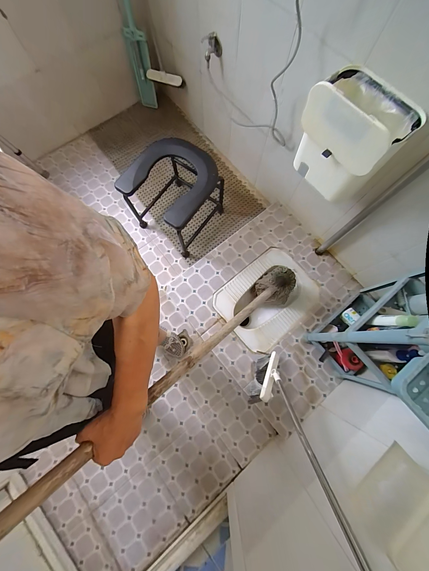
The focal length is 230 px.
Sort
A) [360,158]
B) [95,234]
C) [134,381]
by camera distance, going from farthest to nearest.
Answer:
[360,158] > [134,381] > [95,234]

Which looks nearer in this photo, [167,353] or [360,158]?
[360,158]

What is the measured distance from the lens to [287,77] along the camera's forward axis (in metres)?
0.810

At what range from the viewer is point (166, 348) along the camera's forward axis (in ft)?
3.843

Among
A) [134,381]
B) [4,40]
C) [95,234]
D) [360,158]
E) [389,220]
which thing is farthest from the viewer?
[4,40]

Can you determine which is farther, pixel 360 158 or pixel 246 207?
pixel 246 207

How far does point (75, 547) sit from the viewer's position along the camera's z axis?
101.7 cm

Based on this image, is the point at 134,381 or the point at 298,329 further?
the point at 298,329

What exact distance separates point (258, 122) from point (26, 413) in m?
1.301

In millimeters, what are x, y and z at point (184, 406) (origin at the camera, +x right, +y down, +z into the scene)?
(-144, 579, 1150)

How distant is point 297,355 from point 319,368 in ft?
0.371

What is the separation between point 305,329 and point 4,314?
46.82 inches

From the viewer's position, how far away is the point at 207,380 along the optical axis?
118.2 cm

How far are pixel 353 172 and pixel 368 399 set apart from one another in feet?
2.639

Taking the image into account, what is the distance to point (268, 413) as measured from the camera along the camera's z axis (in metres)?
1.058

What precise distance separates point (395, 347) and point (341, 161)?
23.26 inches

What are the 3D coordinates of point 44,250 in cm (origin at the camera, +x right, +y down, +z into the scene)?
(-9.7, -2.1, 13.3)

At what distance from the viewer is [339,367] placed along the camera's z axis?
42.13 inches

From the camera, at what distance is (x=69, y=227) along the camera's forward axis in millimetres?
153

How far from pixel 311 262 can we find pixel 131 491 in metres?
1.366

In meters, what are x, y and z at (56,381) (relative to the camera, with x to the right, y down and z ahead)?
(-0.140, 0.085, 0.213)

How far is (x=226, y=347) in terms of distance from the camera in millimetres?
1118

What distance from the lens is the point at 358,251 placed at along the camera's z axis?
1.071 metres
